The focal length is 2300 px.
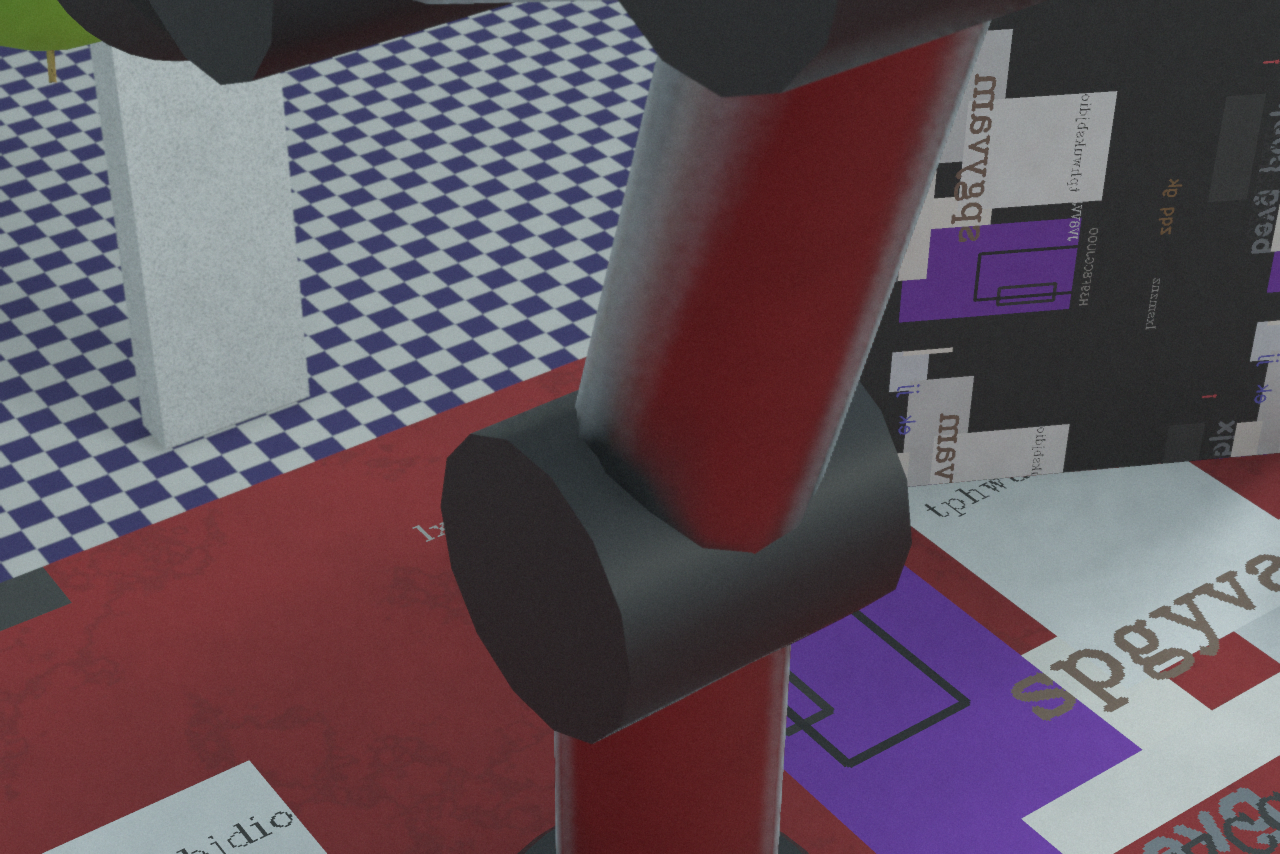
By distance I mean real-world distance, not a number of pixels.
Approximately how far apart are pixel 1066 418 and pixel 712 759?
314 millimetres

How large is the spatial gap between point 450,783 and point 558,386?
0.213 meters

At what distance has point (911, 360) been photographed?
30.71 inches

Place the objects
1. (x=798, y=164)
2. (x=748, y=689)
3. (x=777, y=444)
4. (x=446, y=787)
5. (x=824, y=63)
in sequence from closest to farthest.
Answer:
(x=824, y=63), (x=798, y=164), (x=777, y=444), (x=748, y=689), (x=446, y=787)

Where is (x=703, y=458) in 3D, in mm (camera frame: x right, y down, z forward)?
(13, 6, 466)

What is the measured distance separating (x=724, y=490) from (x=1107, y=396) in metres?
0.362

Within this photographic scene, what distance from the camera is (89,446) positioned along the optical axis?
230.1cm

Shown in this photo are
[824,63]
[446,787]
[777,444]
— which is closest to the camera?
[824,63]

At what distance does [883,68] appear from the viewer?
391 mm

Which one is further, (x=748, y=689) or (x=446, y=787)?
(x=446, y=787)

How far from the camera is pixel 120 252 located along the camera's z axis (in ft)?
7.234

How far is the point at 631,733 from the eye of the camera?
1.728 ft

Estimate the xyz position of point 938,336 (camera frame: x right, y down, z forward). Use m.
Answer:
(0.101, -0.030, 0.776)

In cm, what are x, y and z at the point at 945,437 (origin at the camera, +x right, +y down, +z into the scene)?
(10.6, 0.4, 80.2)

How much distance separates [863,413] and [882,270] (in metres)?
0.078

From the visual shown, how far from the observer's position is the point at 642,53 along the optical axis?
303.3 cm

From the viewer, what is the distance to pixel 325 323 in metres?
2.490

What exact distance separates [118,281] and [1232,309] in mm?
1936

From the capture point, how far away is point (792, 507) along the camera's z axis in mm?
489

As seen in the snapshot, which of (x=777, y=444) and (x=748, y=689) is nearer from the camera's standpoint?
(x=777, y=444)

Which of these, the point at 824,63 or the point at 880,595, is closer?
the point at 824,63

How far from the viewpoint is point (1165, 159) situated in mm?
750

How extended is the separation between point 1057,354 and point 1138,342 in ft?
0.094
